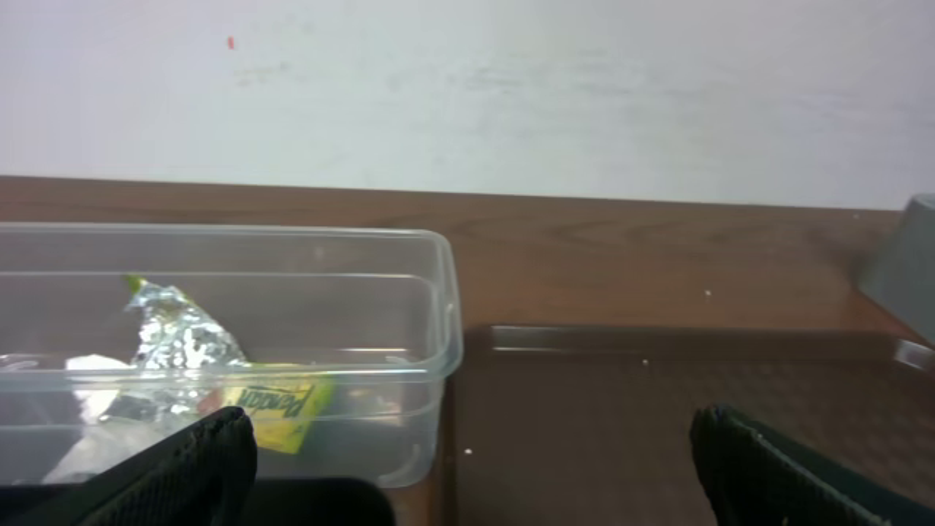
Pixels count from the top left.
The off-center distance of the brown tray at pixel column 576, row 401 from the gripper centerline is seven centimetres to the right.
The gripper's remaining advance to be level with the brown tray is eighteen centimetres.
